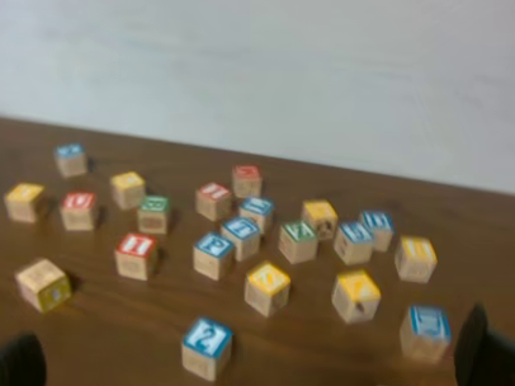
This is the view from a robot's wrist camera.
narrower than 9 centimetres, the yellow-faced cube near <415, 254>?
Answer: Yes.
distance camera the yellow-faced cube near <415, 254>
Round it. Reply in plain English.
Answer: The image puts the yellow-faced cube near <415, 254> at a depth of 42 centimetres.
From this vantage point, how far off is the yellow block near <358, 286>? Round it. Reply in plain English.
Answer: The yellow block near <358, 286> lies at roughly 37 centimetres from the camera.
Measure how far the yellow-faced cube near <415, 254> and the yellow block near <358, 286> are from each other. Round it. Reply in plain English.
Answer: As the crow flies, the yellow-faced cube near <415, 254> to the yellow block near <358, 286> is 9 centimetres.
